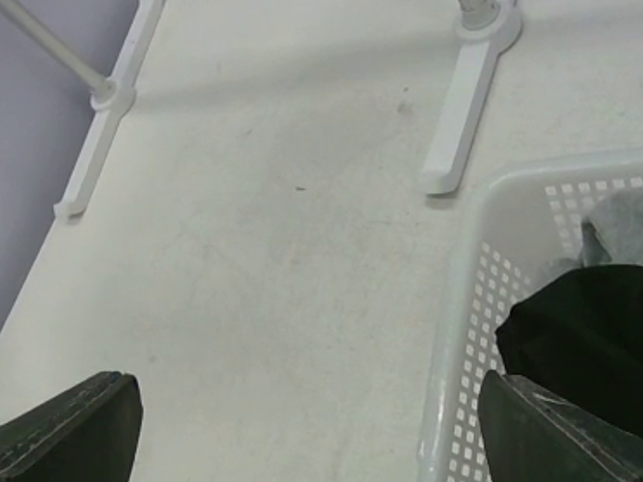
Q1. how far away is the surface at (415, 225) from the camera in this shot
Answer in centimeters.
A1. 60.6 cm

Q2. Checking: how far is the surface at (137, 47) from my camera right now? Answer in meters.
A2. 0.967 m

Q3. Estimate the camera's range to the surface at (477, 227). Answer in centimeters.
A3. 45.3 cm

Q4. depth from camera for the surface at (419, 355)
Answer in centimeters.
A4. 54.5 cm

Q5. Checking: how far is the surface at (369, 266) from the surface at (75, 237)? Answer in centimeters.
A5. 44.1 cm

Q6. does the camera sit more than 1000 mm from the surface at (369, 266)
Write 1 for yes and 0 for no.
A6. 0

